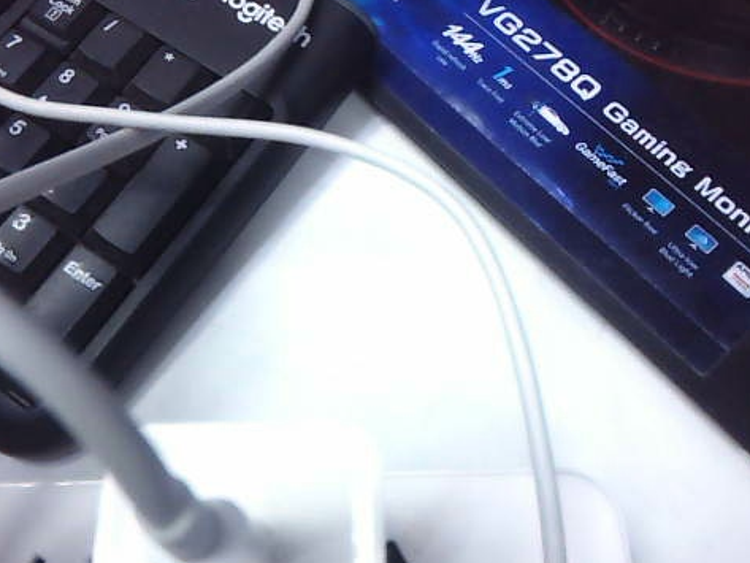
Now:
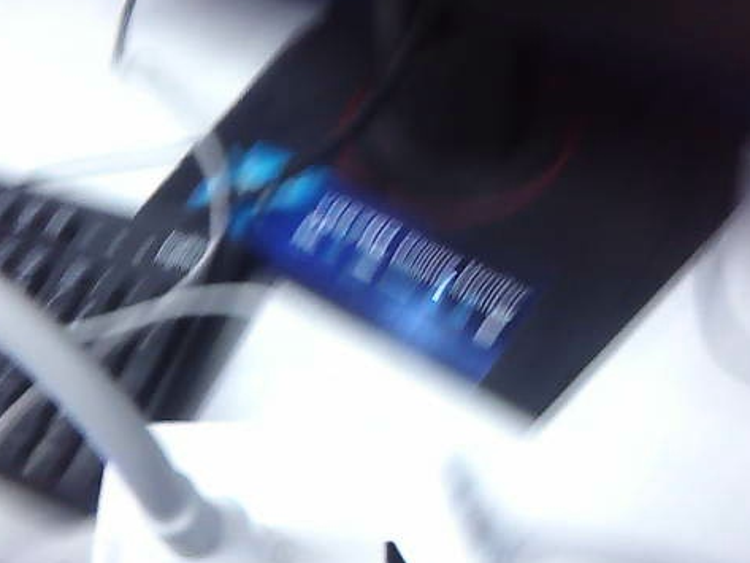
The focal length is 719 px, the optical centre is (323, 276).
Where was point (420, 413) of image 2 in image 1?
[571, 401]
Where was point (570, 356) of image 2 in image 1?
out of view
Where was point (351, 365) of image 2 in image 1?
[470, 291]
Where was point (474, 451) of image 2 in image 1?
[649, 489]
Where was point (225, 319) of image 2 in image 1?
[286, 160]
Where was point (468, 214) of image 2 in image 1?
[709, 103]
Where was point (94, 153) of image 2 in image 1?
out of view
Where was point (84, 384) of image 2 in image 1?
on the gripper
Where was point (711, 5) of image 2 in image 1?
out of view
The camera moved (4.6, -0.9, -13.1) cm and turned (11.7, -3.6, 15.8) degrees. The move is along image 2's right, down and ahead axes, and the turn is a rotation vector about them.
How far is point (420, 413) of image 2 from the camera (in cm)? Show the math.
Match in image 1: (571, 401)
Lens distortion: small
Corrected for the turn = (571, 401) rotated by (-11.7, 3.6, -15.8) degrees = (684, 477)
Shift in x = 684 - 420 = 264 px
Pixels from centre = 684 - 323 = 361 px
Depth = (focal length · move right - pixels from centre · move ahead) / shift = (719 · 4.6 - 361 · (-13.1)) / 264 = (3307.4 - (-4729.1)) / 264 = 8036.5 / 264 = 30.4 cm
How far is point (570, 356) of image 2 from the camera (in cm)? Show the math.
Match in image 1: out of view, so can't triangulate
Depth by eye ≈ 30.0 cm
